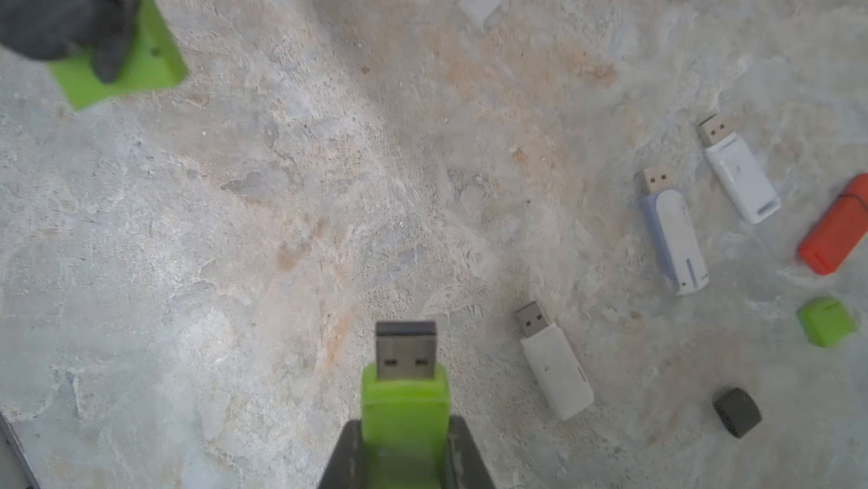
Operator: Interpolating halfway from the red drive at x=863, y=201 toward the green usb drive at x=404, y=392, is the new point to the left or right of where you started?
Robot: Left.
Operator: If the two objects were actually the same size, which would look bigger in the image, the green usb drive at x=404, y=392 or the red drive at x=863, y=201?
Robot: The green usb drive.
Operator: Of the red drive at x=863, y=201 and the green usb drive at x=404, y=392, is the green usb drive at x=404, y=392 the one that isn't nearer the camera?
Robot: No.
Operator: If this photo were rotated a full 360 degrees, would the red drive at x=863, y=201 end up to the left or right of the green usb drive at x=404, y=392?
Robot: Right.
